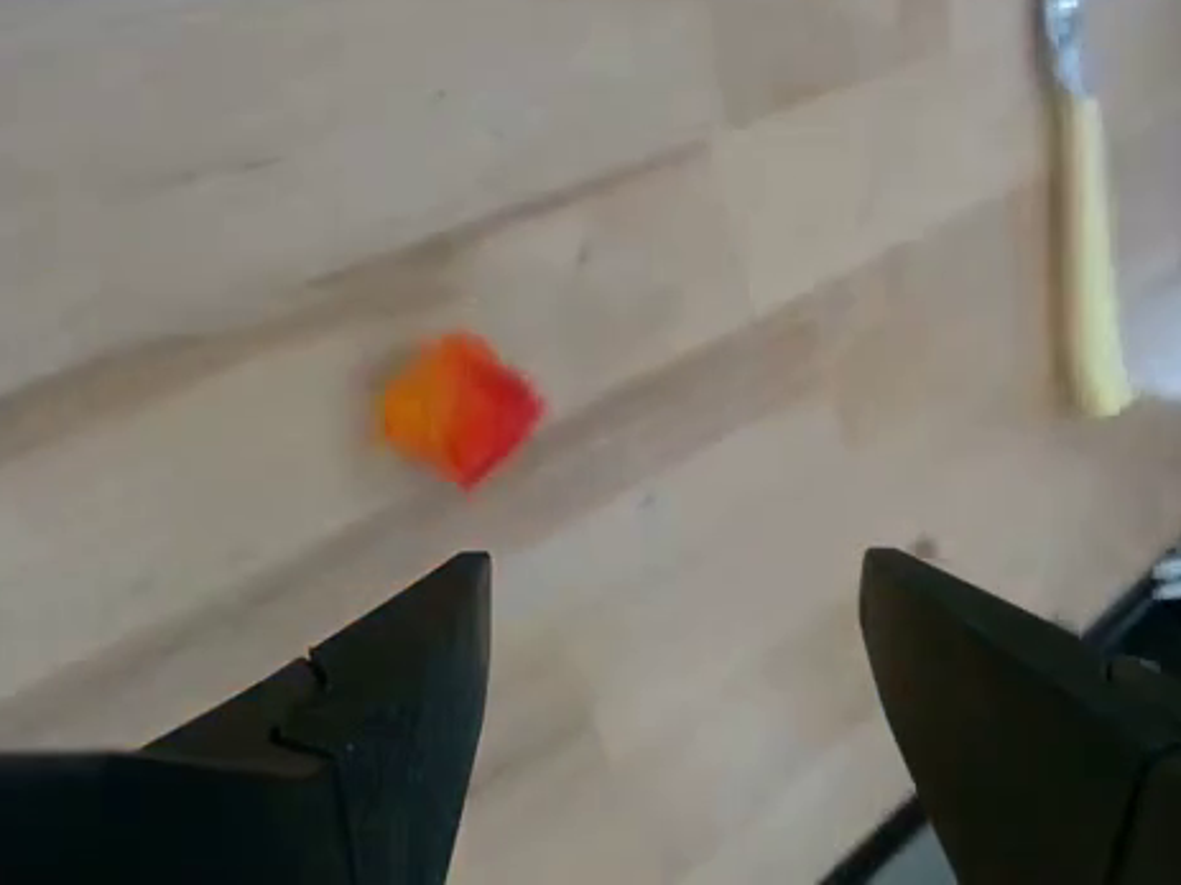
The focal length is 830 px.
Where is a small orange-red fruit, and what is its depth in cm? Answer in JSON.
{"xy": [455, 406], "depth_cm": 15.1}
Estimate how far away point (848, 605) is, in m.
0.254
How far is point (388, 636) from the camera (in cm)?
7.9
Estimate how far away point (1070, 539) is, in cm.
32.0
